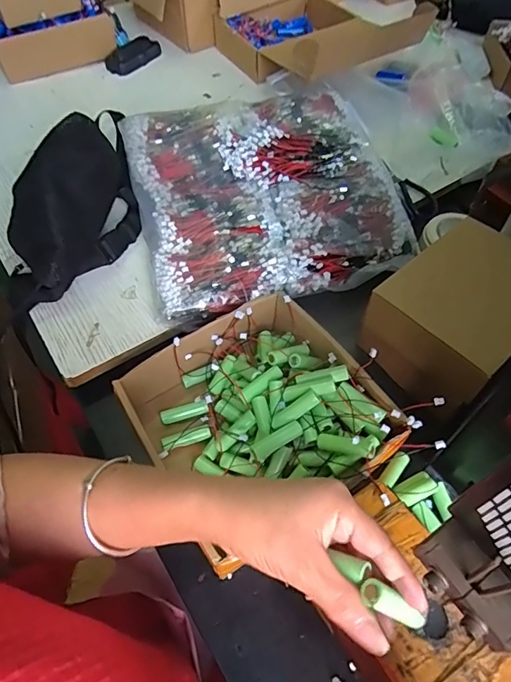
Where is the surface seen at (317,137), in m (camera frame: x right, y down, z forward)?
(0.082, -0.268, 0.604)

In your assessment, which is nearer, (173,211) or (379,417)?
(379,417)

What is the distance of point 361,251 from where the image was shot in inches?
21.50

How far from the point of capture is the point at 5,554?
0.311 metres

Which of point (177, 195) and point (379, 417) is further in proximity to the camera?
point (177, 195)

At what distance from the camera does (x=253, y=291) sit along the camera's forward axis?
499 mm

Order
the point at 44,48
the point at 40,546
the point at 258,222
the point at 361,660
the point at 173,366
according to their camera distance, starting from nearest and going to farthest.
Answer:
the point at 40,546 → the point at 361,660 → the point at 173,366 → the point at 258,222 → the point at 44,48

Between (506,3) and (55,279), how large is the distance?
3.428ft

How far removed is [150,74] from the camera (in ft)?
2.732

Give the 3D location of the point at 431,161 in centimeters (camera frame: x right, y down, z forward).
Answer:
(25.5, -26.0, 66.6)

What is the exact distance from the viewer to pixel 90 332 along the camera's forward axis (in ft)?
1.637

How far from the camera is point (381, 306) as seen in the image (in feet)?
1.462

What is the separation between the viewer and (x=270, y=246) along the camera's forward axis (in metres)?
0.514

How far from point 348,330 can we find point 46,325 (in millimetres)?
347

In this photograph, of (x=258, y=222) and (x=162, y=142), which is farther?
(x=162, y=142)

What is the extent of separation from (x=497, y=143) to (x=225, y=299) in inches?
19.30

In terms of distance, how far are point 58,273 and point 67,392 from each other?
25.4 centimetres

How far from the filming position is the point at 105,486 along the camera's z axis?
30.4 centimetres

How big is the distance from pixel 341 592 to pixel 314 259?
14.00 inches

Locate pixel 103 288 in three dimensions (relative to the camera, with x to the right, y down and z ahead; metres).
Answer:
(-0.178, -0.061, 0.538)

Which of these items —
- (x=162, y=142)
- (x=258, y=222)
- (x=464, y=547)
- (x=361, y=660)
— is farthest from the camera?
(x=162, y=142)

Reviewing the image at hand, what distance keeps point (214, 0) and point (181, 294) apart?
61.6 cm

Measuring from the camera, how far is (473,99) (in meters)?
0.708
